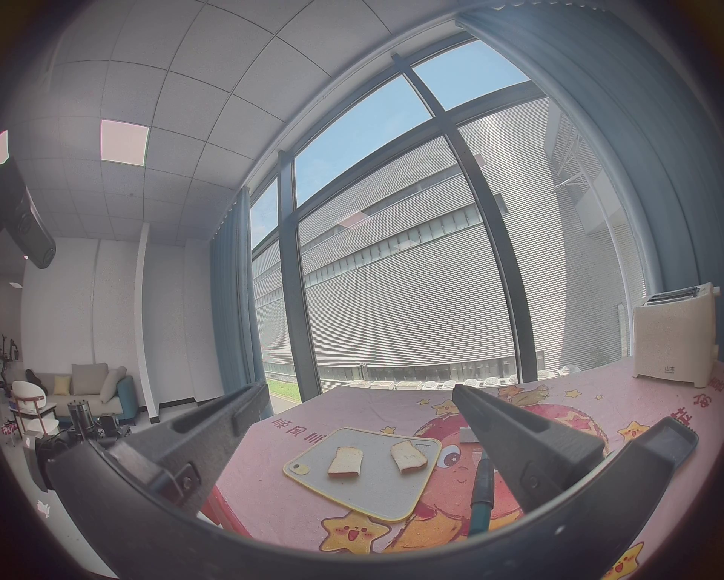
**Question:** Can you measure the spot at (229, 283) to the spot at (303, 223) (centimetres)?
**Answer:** 127.3

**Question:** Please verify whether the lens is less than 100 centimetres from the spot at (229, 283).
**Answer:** No

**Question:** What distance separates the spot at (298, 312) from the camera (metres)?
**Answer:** 1.599

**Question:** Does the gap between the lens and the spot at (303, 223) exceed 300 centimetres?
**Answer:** No

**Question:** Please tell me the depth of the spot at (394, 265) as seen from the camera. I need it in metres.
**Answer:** 1.185

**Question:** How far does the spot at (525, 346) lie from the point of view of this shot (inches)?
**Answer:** 24.1

